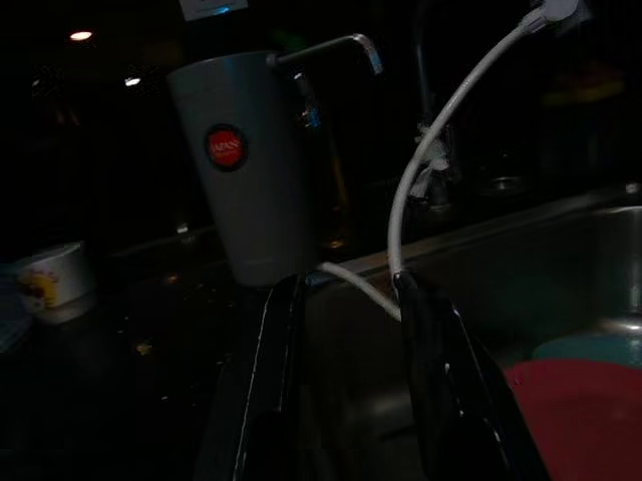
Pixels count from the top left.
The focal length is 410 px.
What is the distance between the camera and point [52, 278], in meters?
0.458 m.
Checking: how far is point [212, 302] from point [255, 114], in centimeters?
About 20.4 cm.
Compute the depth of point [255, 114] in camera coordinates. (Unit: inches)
Close to 15.6 in.
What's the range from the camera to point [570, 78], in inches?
That's 22.0 in.
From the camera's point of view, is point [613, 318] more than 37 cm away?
yes
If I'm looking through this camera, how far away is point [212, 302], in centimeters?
Its depth is about 44.5 cm.
